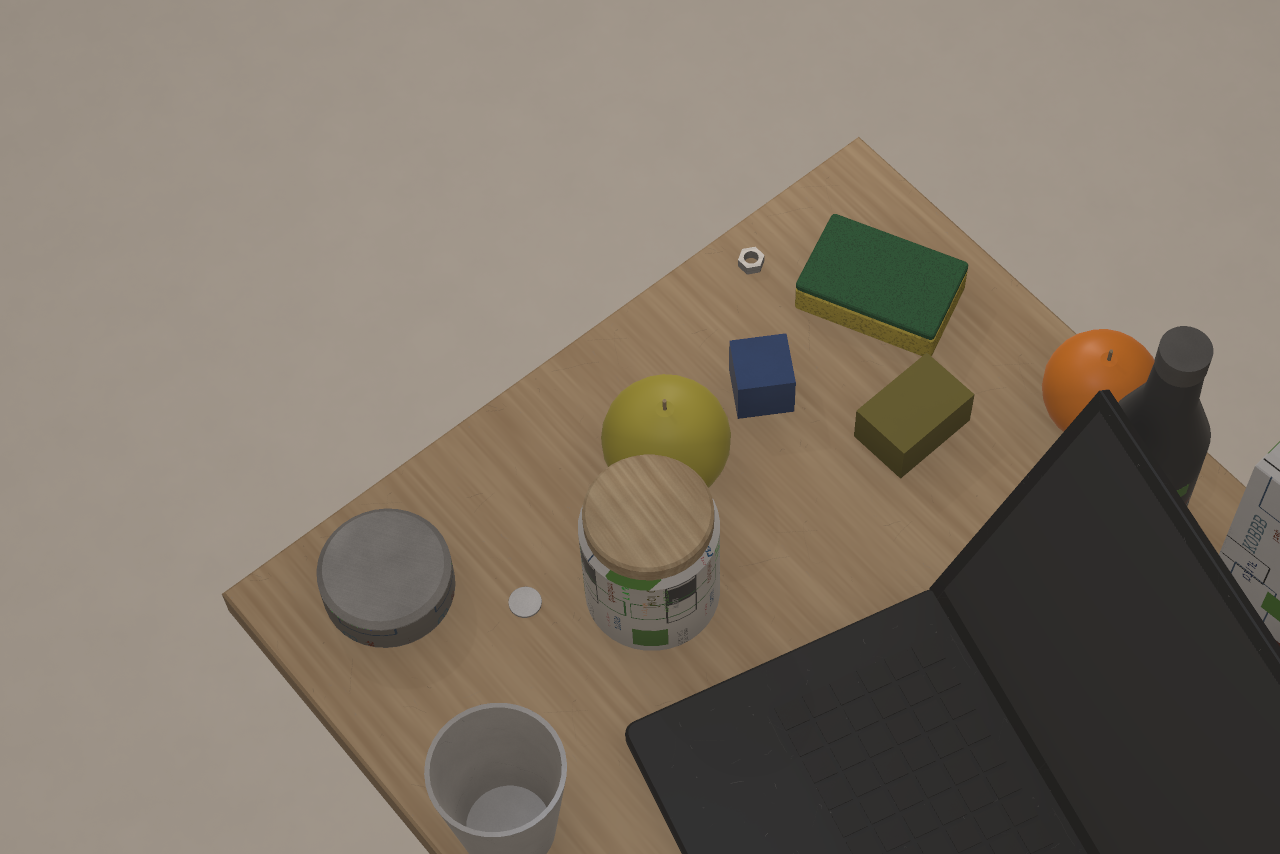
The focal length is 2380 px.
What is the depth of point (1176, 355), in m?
1.325
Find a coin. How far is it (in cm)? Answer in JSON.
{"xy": [525, 602], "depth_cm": 151.6}
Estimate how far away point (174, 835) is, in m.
2.428
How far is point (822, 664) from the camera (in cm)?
147.7
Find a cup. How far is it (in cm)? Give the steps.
Location: (498, 779)
Opposite edges: (425, 778), (565, 778)
Size in pixels = 565 - 425 = 140 px
True size ≈ 8.2 cm
Distance from the camera = focal length × true size / size in pixels = 2380 × 8.2 / 140 = 139.4 cm
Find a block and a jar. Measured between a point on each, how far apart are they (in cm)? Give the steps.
Block: pixel (762, 376), depth ≈ 155.1 cm
Jar: pixel (650, 552), depth ≈ 140.6 cm
Gap across the image ≈ 13.0 cm
Depth gap = 155.1 - 140.6 = 14.5 cm
Total distance = √(gap across the image² + depth gap²) = √(13.0² + 14.5²) = 19.5 cm
